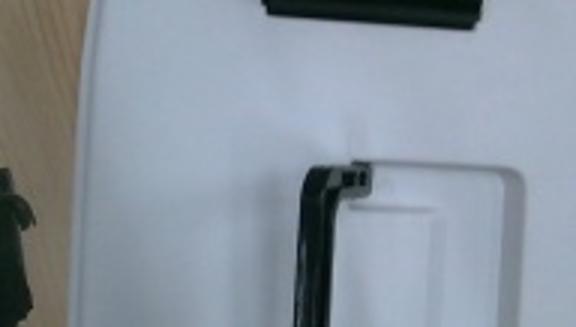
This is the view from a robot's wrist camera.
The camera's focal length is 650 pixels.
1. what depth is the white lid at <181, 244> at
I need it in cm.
~20.1 centimetres
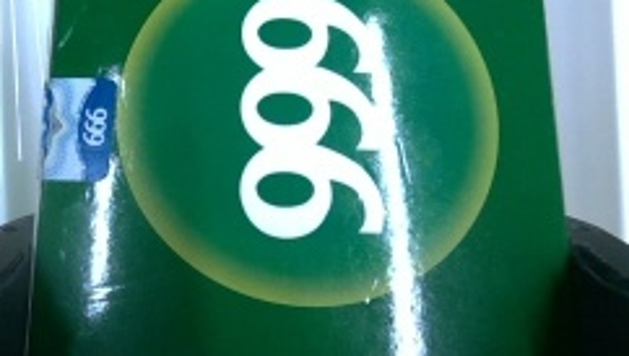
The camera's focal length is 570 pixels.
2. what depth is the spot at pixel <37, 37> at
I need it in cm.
~24.5 centimetres
